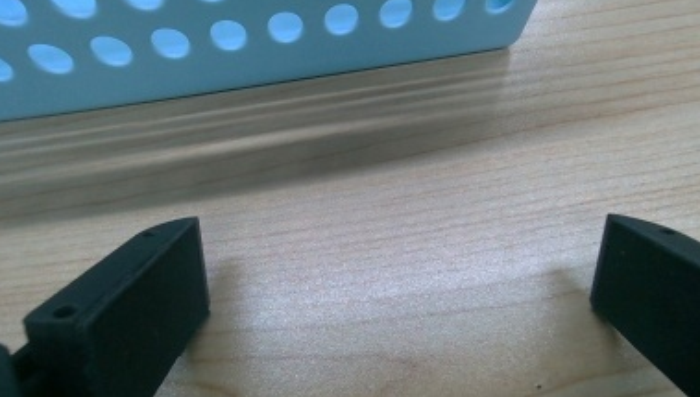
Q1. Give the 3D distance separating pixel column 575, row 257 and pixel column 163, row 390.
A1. around 0.107m

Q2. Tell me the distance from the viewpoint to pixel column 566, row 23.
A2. around 0.141m

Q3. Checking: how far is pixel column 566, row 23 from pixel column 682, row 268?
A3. around 0.109m

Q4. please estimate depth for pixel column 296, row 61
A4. around 0.122m

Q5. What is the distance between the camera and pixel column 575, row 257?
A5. around 0.103m

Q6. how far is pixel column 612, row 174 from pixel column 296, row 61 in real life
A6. around 0.098m

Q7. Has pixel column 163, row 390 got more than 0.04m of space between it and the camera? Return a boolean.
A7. true

